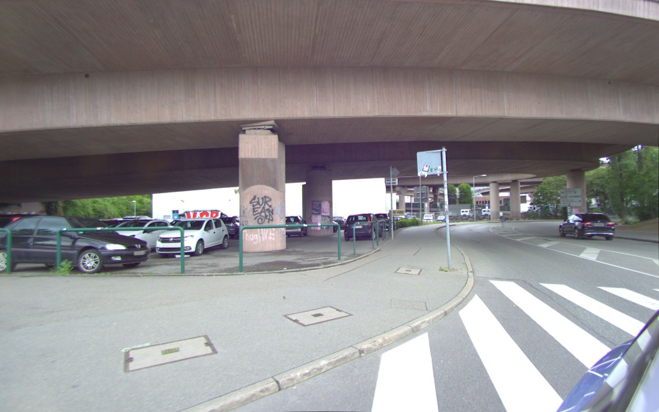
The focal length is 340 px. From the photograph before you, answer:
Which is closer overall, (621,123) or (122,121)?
(122,121)

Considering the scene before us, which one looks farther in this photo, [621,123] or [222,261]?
[621,123]

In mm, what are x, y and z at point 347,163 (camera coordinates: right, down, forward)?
(1686, -2817, 26045)

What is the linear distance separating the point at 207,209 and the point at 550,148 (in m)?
41.9

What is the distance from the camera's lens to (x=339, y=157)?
24.8 meters

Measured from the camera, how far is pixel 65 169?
24085mm

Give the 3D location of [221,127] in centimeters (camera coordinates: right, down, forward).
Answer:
(-422, -293, 1387)

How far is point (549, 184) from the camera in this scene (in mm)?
79614

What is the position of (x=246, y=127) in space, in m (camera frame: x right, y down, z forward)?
(-3.10, -2.82, 13.49)

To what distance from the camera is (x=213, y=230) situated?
15.2m

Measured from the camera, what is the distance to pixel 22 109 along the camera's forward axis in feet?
41.7

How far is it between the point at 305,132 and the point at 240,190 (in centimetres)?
382

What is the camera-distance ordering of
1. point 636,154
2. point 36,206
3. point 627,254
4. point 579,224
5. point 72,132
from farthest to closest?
point 636,154 > point 36,206 > point 579,224 > point 72,132 > point 627,254

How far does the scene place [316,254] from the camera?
454 inches

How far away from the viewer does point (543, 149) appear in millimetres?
31427

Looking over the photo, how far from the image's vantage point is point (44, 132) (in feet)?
42.8

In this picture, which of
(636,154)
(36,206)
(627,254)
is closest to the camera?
(627,254)

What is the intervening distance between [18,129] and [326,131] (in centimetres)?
1180

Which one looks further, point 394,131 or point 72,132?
point 394,131

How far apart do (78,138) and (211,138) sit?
5.25 metres

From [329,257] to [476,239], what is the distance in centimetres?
1221

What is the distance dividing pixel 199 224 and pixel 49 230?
8.15 meters

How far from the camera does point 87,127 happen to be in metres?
12.8
